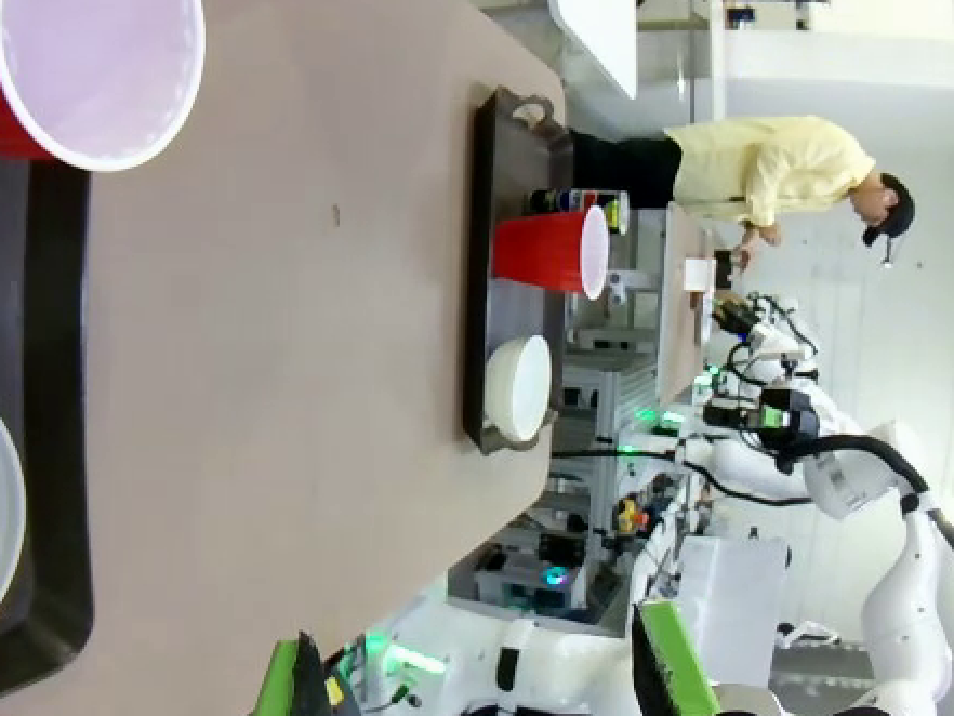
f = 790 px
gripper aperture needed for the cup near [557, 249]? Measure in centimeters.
7.7 centimeters.

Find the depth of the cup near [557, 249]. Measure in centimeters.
79.5 centimeters.

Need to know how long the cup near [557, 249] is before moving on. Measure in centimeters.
12.7 centimeters.

